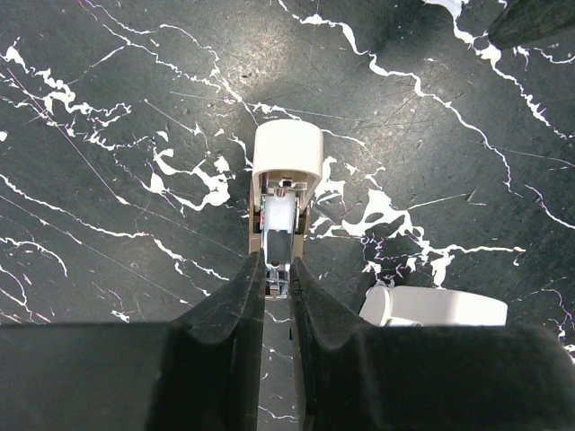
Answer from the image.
<question>From where this photo was taken, how far away is point (380, 289)?
A. 18.4 centimetres B. 27.5 centimetres</question>
<answer>A.</answer>
<question>Is it the case that point (371, 243) is closer to the camera than point (307, 288)?
A. No B. Yes</question>
<answer>A.</answer>
<question>How far do you reckon point (125, 133) is from point (207, 72)?
A. 3.2 centimetres B. 4.9 centimetres</question>
<answer>B.</answer>
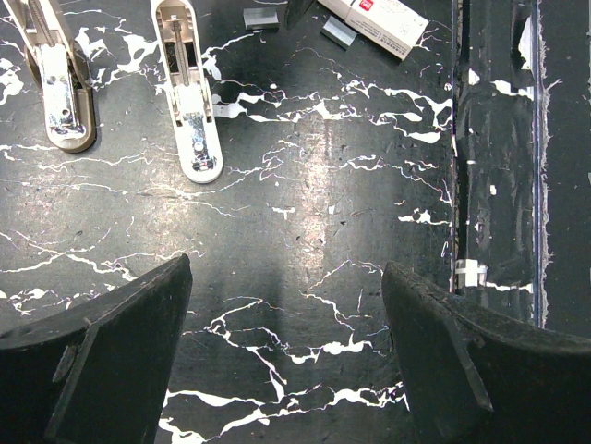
<question>From where this photo was taken, how far away is point (444, 410)?
A. 6.1 centimetres B. 8.9 centimetres</question>
<answer>B.</answer>
<question>Is it the case that point (447, 374) is closer to the camera than point (189, 214)?
A. Yes B. No</question>
<answer>A.</answer>
<question>How far do you reckon point (421, 81) is from point (58, 89)?
A. 4.4 centimetres B. 14.3 centimetres C. 7.9 centimetres D. 25.7 centimetres</question>
<answer>D.</answer>
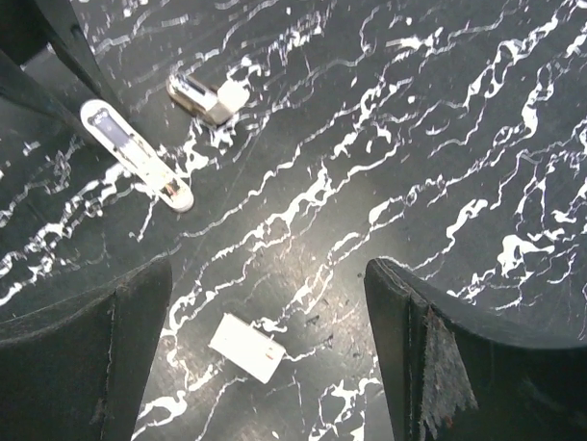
<question>From where this photo was taken, how far away is point (263, 402)?
A. 58.7 centimetres B. 111.7 centimetres C. 212.5 centimetres D. 30.9 centimetres</question>
<answer>D.</answer>
<question>Is it the case that point (139, 290) is closer to the camera than point (546, 281)?
A. No B. Yes</question>
<answer>B.</answer>
<question>How far do you reckon point (263, 402) is from point (546, 281)?
A. 27.5 centimetres B. 51.8 centimetres C. 97.6 centimetres D. 183.9 centimetres</question>
<answer>A.</answer>
